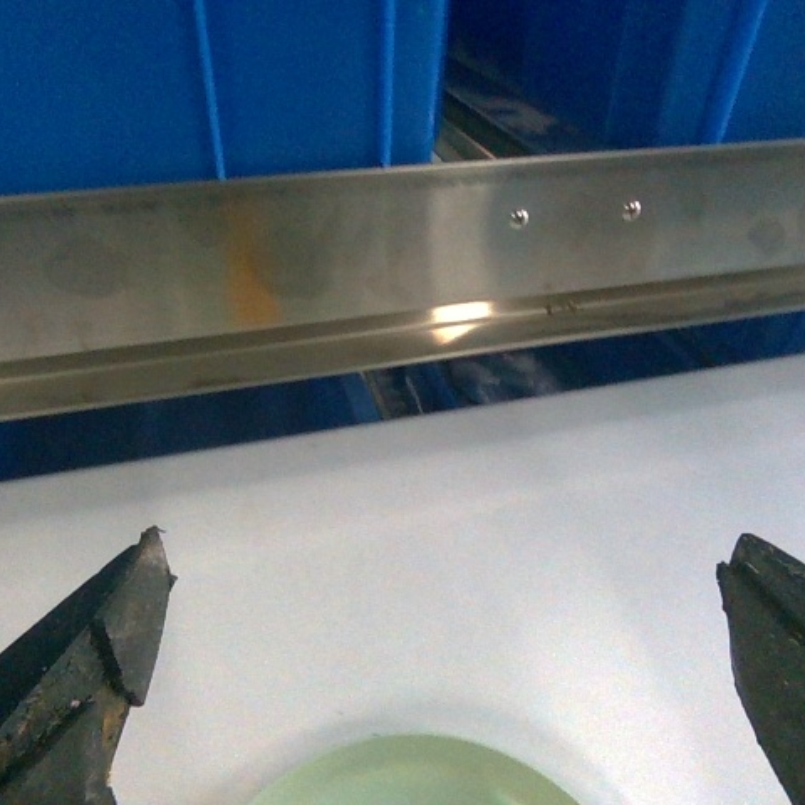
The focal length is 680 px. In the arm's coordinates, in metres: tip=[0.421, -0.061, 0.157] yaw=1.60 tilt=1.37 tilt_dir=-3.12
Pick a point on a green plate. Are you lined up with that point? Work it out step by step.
Green plate: at (394, 777)
Where the gripper would land if lowered vertically: below the picture
Offset right in the picture ≈ 0.000 m
Offset up in the picture ≈ 0.045 m
Picture right, in the arm's axes = (cos(yaw), sin(yaw)) = (cos(1.60), sin(1.60)) = (-0.029, 1.000)
Picture up, in the arm's axes = (-sin(yaw), cos(yaw)) = (-1.000, -0.029)
Move = offset right × picture right + offset up × picture up = 0.000 × (-0.029, 1.000) + 0.045 × (-1.000, -0.029) = (-0.045, -0.001) m
Target = tip + move = (0.421, -0.061) + (-0.045, -0.001) = (0.376, -0.062) m
Length of the move = √((-0.045)² + (-0.001)²) = 0.045 m
Lined up (within 0.02 m)? 0.045 ≥ 0.02, so no
